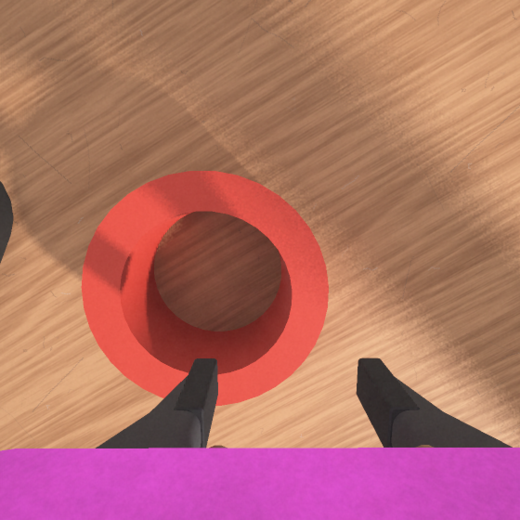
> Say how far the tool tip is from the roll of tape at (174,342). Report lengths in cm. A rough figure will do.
Approximately 7 cm.
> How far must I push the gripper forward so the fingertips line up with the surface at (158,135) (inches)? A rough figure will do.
That'd be 3 in.
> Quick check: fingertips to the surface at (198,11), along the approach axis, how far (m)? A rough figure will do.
About 0.07 m.
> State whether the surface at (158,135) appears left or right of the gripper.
left
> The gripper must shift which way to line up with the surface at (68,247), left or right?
Confirmed: left.
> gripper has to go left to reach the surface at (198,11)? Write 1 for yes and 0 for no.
1
